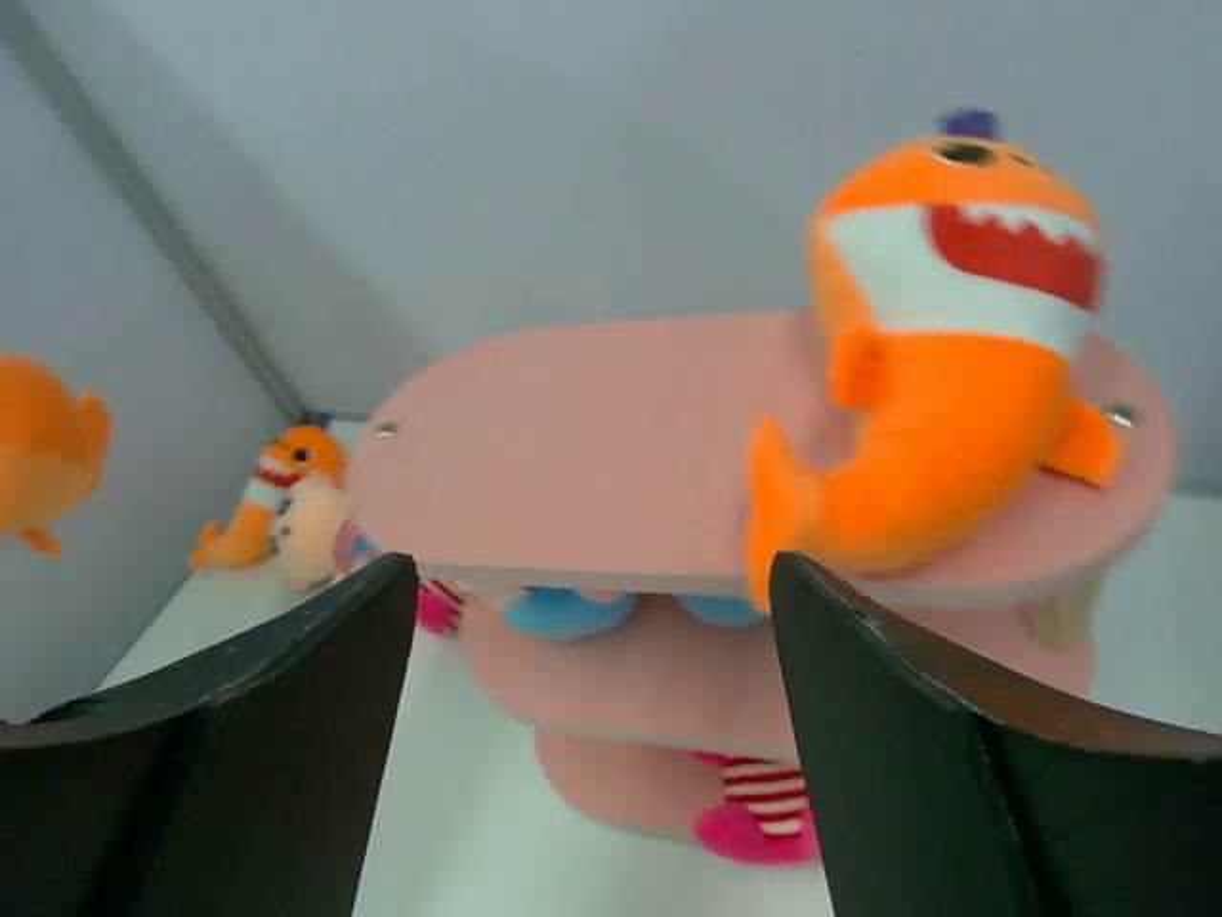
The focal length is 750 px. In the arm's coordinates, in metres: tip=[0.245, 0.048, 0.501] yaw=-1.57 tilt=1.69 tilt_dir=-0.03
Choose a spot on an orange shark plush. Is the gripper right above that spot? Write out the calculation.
Orange shark plush: pixel (957, 253)
Spot straight below the gripper: (693, 819)
Gap right in the picture ≈ 0.125 m
Gap up in the picture ≈ 0.154 m
Picture right, in the arm's axes = (cos(yaw), sin(yaw)) = (cos(-1.57), sin(-1.57)) = (0.001, -1.000)
Picture up, in the arm's axes = (-sin(yaw), cos(yaw)) = (1.000, 0.001)
Move = gap right × picture right + gap up × picture up = 0.125 × (0.001, -1.000) + 0.154 × (1.000, 0.001) = (0.154, -0.125) m
Goal = tip + move = (0.245, 0.048) + (0.154, -0.125) = (0.399, -0.077) m
Length of the move = √(0.154² + (-0.125)²) = 0.198 m
Lined up (within 0.02 m)? 0.198 ≥ 0.02, so no
